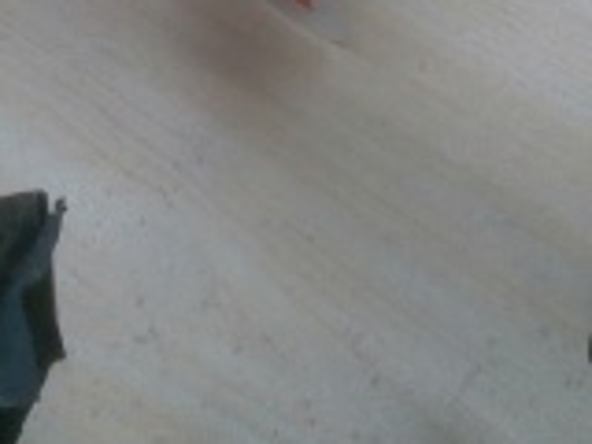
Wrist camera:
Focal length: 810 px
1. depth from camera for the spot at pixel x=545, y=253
Approx. 15.3 centimetres.
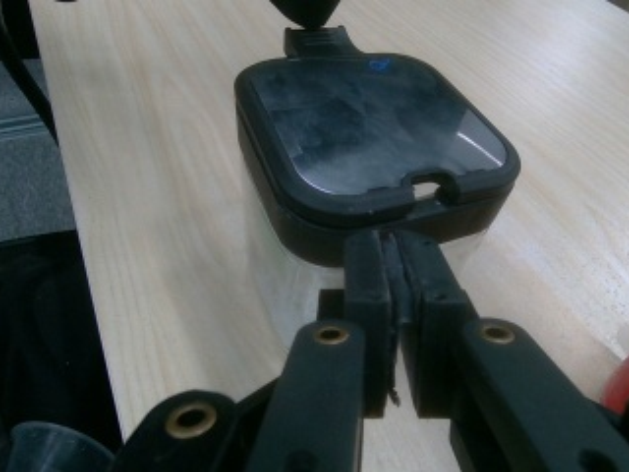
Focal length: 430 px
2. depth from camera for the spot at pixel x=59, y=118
Approx. 25.3 centimetres.
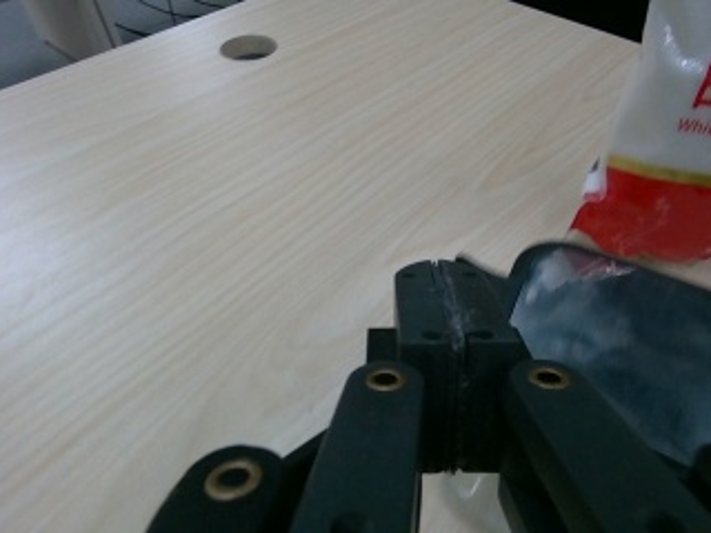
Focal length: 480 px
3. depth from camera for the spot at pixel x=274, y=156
Approx. 32.4 centimetres.
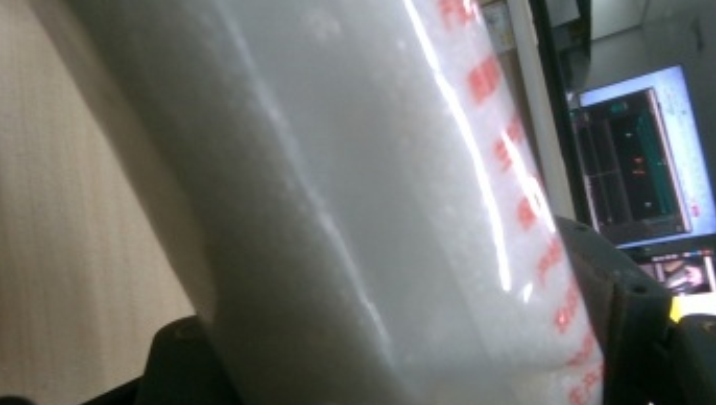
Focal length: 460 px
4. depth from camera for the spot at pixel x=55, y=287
Approx. 14.9 centimetres.
